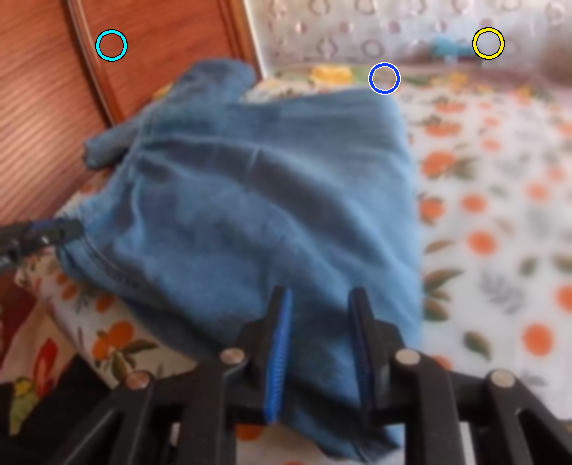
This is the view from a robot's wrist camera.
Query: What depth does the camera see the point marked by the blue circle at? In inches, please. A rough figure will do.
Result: Around 46 inches
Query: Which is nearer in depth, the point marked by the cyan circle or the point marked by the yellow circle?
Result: The point marked by the cyan circle
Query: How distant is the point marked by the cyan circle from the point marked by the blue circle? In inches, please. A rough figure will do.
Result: Around 41 inches
